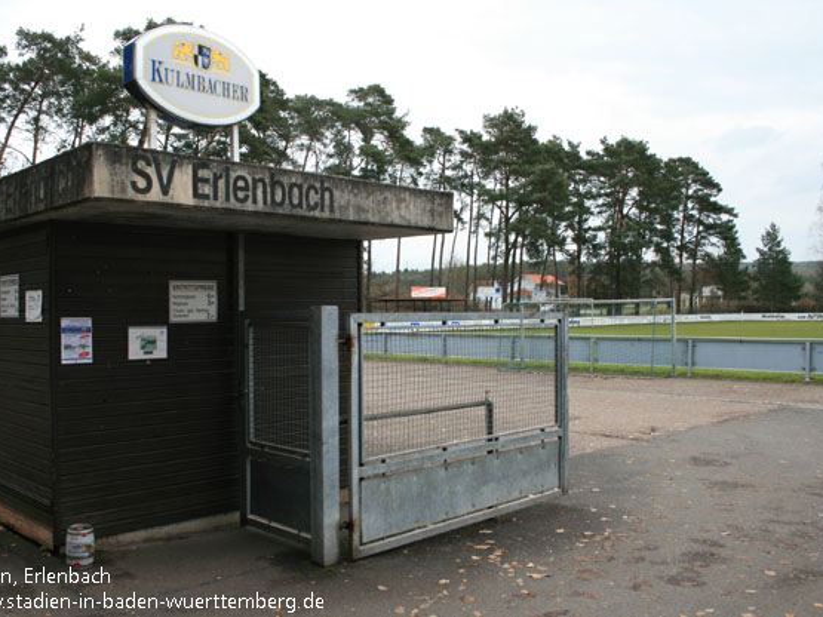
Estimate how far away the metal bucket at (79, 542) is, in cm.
491.2
